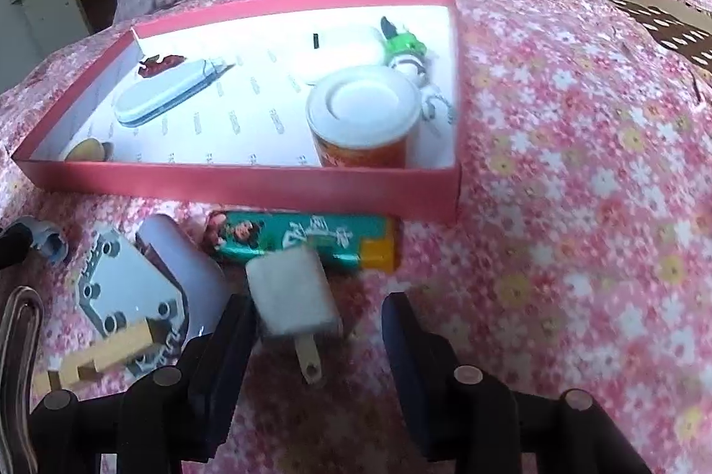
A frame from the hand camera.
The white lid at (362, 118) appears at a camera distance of 5 inches.
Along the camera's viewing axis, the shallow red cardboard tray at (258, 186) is 6 inches out.
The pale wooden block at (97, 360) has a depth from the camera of 5 inches.
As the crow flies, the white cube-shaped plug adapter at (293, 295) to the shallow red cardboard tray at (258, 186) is 2 inches.
